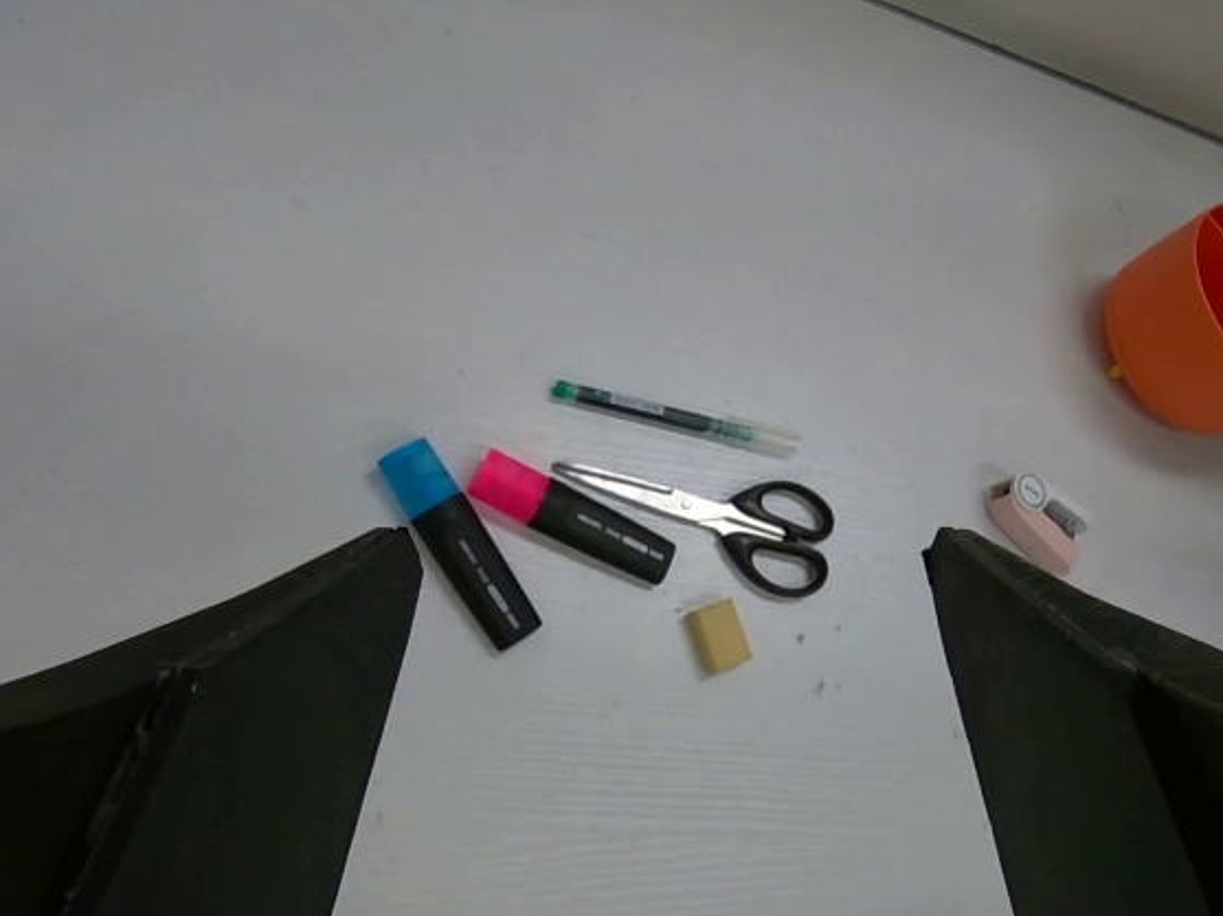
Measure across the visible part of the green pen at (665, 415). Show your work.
True size ≈ 14.3 cm
Opposite edges: (551, 389), (795, 446)
Size in pixels = sqrt((795 - 551)^2 + (446 - 389)^2) = 251 px
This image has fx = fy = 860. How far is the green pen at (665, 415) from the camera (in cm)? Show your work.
Depth = focal length * true size / size in pixels = 860 * 14.3 / 251 = 49.0 cm
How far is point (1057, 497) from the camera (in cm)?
52.9
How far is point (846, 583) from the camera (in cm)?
47.8
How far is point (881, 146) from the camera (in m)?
0.606
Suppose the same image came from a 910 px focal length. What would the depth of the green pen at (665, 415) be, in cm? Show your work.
Depth = focal length * true size / size in pixels = 910 * 14.3 / 251 = 51.8 cm
